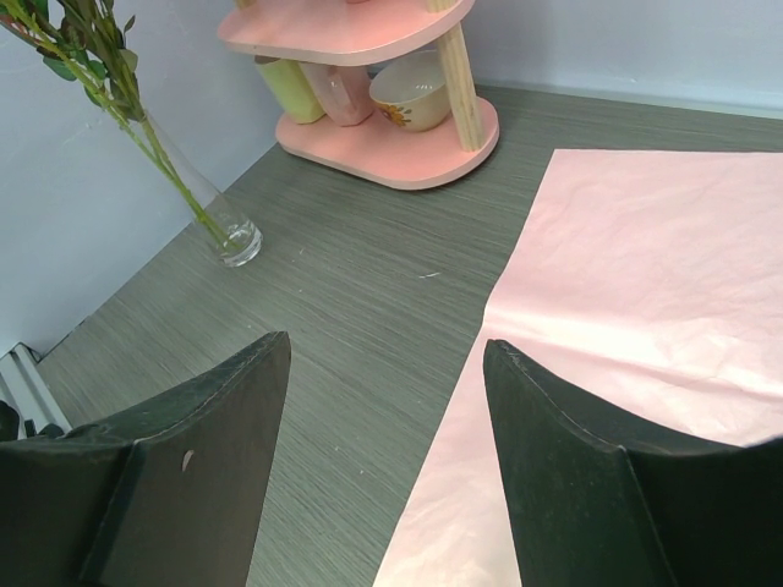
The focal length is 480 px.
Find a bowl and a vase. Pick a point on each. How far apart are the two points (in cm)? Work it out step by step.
Bowl: at (409, 92), depth ≈ 58.4 cm
Vase: at (233, 235), depth ≈ 62.2 cm
Offset in the image plane ≈ 28.5 cm
Depth offset = 62.2 - 58.4 = 3.8 cm
Distance = sqrt(offset in the image plane^2 + depth offset^2) = sqrt(28.5^2 + 3.8^2) = 28.8 cm
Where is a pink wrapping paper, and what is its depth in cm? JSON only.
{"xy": [640, 286], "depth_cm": 42.3}
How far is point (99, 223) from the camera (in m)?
0.716
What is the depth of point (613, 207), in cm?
48.7
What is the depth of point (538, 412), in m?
0.095
